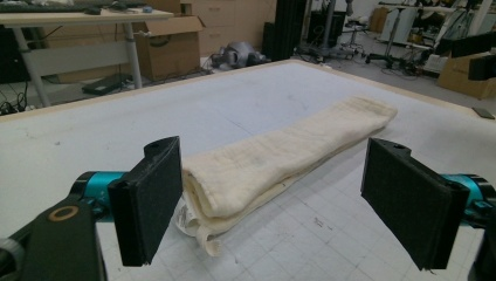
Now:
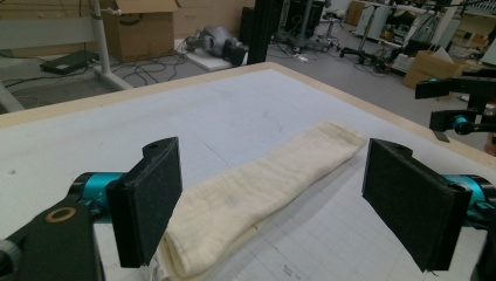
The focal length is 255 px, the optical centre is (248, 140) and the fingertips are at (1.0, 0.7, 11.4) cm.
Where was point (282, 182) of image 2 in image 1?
[309, 143]
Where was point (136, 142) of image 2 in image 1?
[165, 120]
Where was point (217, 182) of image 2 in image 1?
[242, 144]
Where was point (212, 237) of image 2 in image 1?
[239, 187]
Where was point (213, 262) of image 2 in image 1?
[241, 208]
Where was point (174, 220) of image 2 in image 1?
[202, 169]
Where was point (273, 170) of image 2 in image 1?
[299, 135]
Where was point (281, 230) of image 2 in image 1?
[310, 188]
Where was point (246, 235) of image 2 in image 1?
[273, 190]
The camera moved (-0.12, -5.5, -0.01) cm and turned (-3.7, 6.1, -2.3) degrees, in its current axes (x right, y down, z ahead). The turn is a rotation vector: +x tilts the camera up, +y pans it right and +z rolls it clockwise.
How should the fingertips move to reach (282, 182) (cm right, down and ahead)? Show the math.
Match in image 1: (309, 143)
Lens distortion: small
Corrected for the turn = (309, 143) rotated by (3.7, -6.1, 2.3) degrees = (281, 128)
Parallax in y = 128 - 182 = -54 px
Pixels from centre = 128 - 140 = -12 px
Depth = (focal length * move down - pixels from centre * move ahead) / parallax = (255 * (-5.5) - (-12) * (-0.01)) / (-54) = (-1402.5 - 0.12) / (-54) = -1402.62 / (-54) = 26.0 cm
Right of the camera = (x - centre x) * depth / focal length = (282 - 248) * 26.0 / 255 = 3.5 cm
Down from the camera = (y - centre y) * depth / focal length = (182 - 140) * 26.0 / 255 = 4.3 cm
From the fingertips = (right, down, depth) - fingertips = (3.5, 4.3, 26.0) - (1.0, 0.7, 11.4) = (2.5, 3.6, 14.6) cm
Would the fingertips close on that exact spot? no
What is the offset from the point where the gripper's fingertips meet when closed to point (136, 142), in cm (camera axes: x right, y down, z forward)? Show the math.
Match in image 1: (165, 120)
Lens distortion: small
Corrected for the turn = (165, 120) rotated by (3.7, -6.1, 2.3) degrees = (134, 98)
Parallax in y = 98 - 142 = -44 px
Pixels from centre = 98 - 140 = -42 px
Depth = (focal length * move down - pixels from centre * move ahead) / parallax = (255 * (-5.5) - (-42) * (-0.01)) / (-44) = (-1402.5 - 0.42) / (-44) = -1402.92 / (-44) = 31.9 cm
Right of the camera = (x - centre x) * depth / focal length = (136 - 248) * 31.9 / 255 = -14.0 cm
Down from the camera = (y - centre y) * depth / focal length = (142 - 140) * 31.9 / 255 = 0.3 cm
From the fingertips = (right, down, depth) - fingertips = (-14.0, 0.3, 31.9) - (1.0, 0.7, 11.4) = (-15.0, -0.4, 20.5) cm
Would the fingertips close on that exact spot? no
